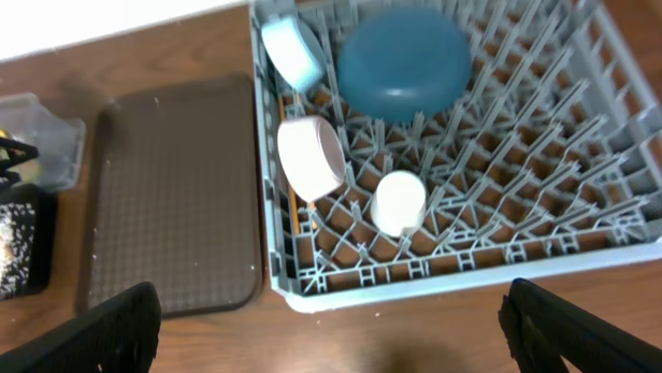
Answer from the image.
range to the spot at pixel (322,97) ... 23.2 inches
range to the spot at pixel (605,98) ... 18.4 inches
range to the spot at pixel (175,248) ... 21.4 inches
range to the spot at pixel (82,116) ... 25.8 inches
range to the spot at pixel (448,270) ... 18.7 inches
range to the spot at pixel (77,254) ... 22.3 inches
